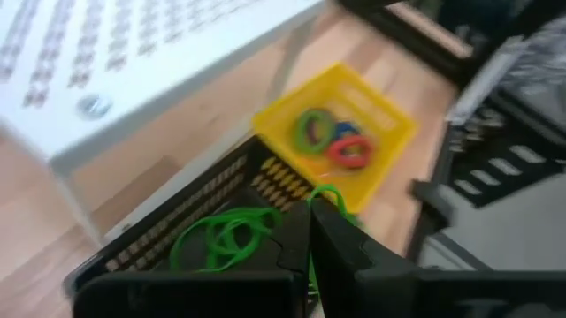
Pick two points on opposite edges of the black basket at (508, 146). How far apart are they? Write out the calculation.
Real span ≈ 20.7 cm
Opposite edges: (466, 198), (541, 116)
Apparent span = √((541 − 466)² + (198 − 116)²) = 111 px
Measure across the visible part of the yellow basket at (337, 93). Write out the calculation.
Real span ≈ 11.2 cm
Opposite edges: (291, 93), (386, 171)
Apparent span = √((386 − 291)² + (171 − 93)²) = 123 px
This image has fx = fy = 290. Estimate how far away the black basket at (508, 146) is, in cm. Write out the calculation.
Depth = focal length × real span ÷ apparent span = 290 × 20.7 ÷ 111 = 54.1 cm
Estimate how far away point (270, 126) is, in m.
0.267
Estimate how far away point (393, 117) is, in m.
0.313
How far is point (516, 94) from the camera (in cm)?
51.9
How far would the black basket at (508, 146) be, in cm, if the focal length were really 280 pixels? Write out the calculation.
Depth = focal length × real span ÷ apparent span = 280 × 20.7 ÷ 111 = 52.2 cm
